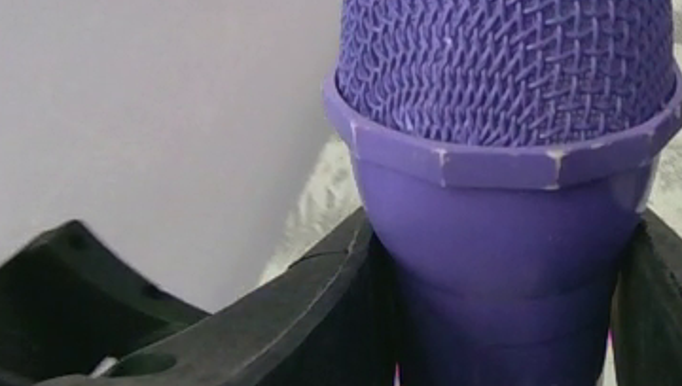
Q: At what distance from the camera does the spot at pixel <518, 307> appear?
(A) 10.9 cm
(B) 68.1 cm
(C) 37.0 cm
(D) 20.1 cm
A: (A)
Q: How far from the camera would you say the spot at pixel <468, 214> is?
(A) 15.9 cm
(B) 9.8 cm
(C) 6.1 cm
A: (B)
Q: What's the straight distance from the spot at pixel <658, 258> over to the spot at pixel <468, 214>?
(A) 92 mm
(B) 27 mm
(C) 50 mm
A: (B)
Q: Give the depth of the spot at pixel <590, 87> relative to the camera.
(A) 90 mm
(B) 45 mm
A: (A)
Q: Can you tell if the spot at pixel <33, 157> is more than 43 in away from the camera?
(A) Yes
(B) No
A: (B)
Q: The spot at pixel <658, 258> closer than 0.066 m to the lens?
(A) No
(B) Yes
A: (A)
